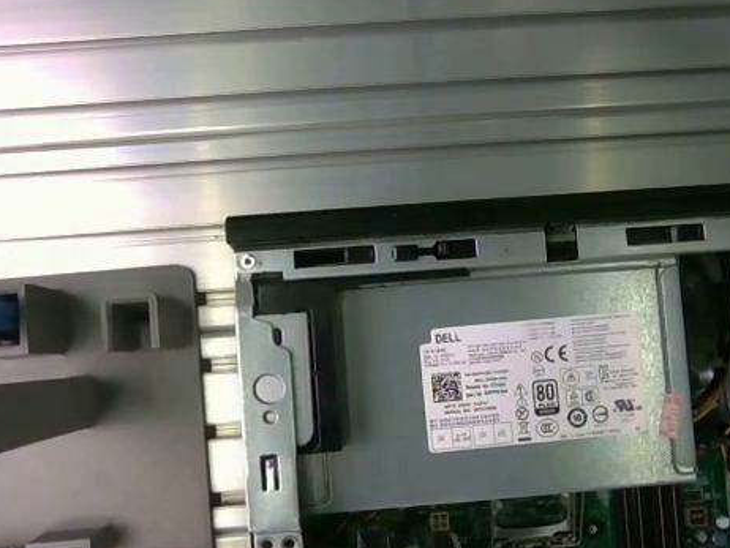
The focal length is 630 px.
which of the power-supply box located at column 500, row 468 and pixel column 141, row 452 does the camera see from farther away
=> Pixel column 141, row 452 is the more distant one.
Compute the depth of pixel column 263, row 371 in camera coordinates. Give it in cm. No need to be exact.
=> That's 20 cm.
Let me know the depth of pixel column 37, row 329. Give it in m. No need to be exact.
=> Somewhere near 0.34 m.
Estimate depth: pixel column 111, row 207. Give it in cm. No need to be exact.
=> Somewhere near 38 cm.
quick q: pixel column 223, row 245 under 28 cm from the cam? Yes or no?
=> No
